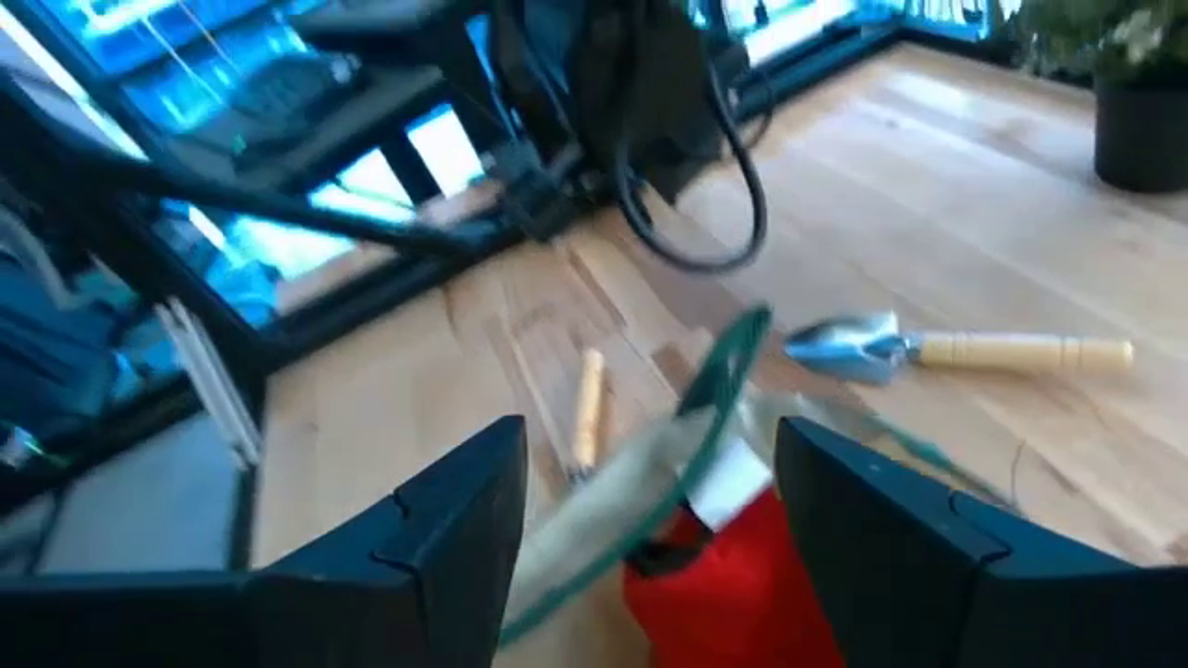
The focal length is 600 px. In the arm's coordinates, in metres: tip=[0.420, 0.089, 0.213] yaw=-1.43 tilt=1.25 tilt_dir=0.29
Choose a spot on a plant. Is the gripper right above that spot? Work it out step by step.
Plant: at (1116, 39)
Spot straight below the gripper: below the picture
Error right in the picture ≈ 0.220 m
Error up in the picture ≈ 0.247 m
Picture right, in the arm's axes = (cos(yaw), sin(yaw)) = (cos(-1.43), sin(-1.43)) = (0.140, -0.990)
Picture up, in the arm's axes = (-sin(yaw), cos(yaw)) = (0.990, 0.140)
Move = error right × picture right + error up × picture up = 0.220 × (0.140, -0.990) + 0.247 × (0.990, 0.140) = (0.275, -0.183) m
Target = tip + move = (0.420, 0.089) + (0.275, -0.183) = (0.695, -0.094) m
Distance to move = √(0.275² + (-0.183)²) = 0.330 m
Lined up (within 0.02 m)? 0.330 ≥ 0.02, so no
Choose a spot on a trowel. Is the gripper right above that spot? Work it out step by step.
Trowel: at (856, 349)
Spot straight below the gripper: below the picture
Error right in the picture ≈ 0.066 m
Error up in the picture ≈ 0.201 m
Picture right, in the arm's axes = (cos(yaw), sin(yaw)) = (cos(-1.43), sin(-1.43)) = (0.140, -0.990)
Picture up, in the arm's axes = (-sin(yaw), cos(yaw)) = (0.990, 0.140)
Move = error right × picture right + error up × picture up = 0.066 × (0.140, -0.990) + 0.201 × (0.990, 0.140) = (0.208, -0.037) m
Target = tip + move = (0.420, 0.089) + (0.208, -0.037) = (0.628, 0.052) m
Distance to move = √(0.208² + (-0.037)²) = 0.211 m
Lined up (within 0.02 m)? 0.211 ≥ 0.02, so no
